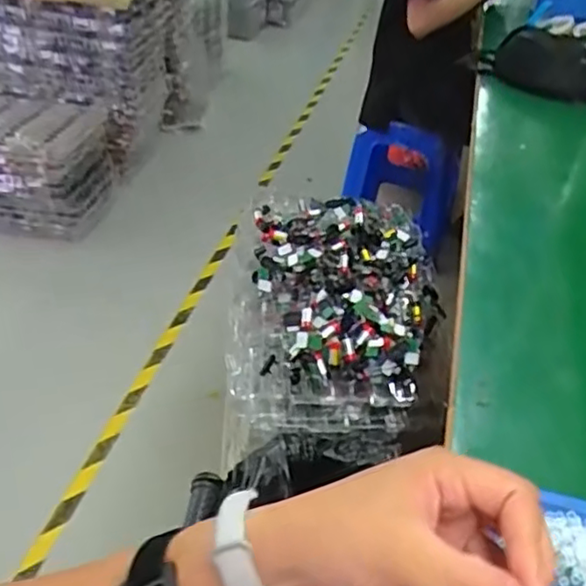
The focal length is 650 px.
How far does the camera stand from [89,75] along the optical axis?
78.65 inches

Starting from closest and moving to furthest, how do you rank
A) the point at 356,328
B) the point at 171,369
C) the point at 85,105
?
1. the point at 356,328
2. the point at 171,369
3. the point at 85,105

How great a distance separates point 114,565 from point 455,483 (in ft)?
0.603

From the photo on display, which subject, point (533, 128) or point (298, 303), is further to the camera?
point (533, 128)

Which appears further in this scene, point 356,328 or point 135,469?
point 135,469

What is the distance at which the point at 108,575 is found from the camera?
1.097 feet

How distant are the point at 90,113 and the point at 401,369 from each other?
65.89 inches

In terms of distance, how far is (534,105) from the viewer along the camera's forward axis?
116.6 cm

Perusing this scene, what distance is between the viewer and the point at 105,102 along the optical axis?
223.4 centimetres

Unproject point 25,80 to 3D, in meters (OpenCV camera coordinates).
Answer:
(-0.830, -0.661, 2.155)

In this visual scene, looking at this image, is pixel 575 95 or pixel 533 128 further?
pixel 575 95

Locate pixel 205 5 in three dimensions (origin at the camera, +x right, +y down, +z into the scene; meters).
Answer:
(-0.337, -1.118, 2.662)

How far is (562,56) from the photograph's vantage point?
1.343 meters

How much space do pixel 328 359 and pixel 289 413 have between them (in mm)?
87

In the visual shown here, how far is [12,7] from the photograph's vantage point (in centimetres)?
192.1

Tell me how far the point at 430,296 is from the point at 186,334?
851 mm

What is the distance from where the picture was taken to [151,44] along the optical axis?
2272 mm

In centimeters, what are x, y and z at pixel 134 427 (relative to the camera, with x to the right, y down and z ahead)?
(-37.6, 32.0, 156.5)

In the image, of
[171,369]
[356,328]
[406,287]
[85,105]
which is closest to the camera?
[356,328]

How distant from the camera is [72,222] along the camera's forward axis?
203.8cm

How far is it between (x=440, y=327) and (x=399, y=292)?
80 millimetres

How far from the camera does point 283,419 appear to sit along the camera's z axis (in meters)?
0.841

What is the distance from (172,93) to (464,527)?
2.495 m
